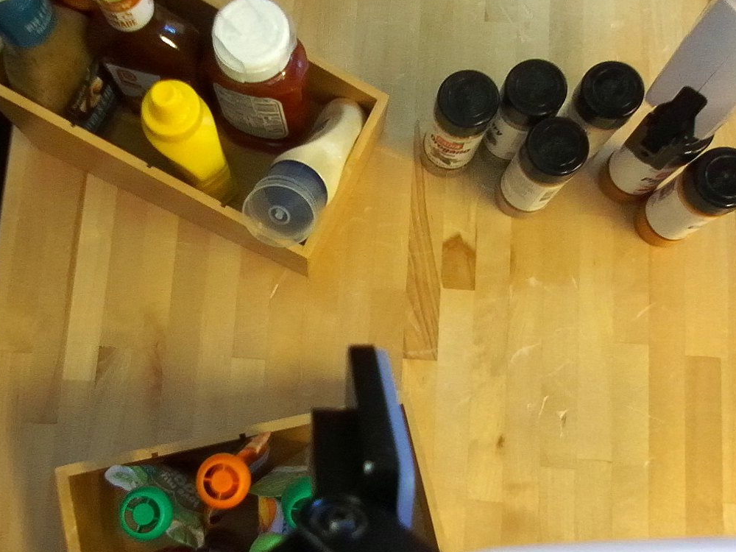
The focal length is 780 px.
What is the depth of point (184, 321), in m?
0.65
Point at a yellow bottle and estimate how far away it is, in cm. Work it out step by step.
Pixel: (180, 129)
Endpoints: (170, 159), (213, 122)
Size in the image = sqrt((213 - 170)**2 + (159 - 122)**2) = 57 px
True size ~ 3.9 cm
Depth = focal length * true size / size in the image = 780 * 3.9 / 57 = 53.4 cm
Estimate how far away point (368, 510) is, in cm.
10.8
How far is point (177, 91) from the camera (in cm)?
51.2
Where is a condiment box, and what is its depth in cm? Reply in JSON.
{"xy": [132, 171], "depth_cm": 59.2}
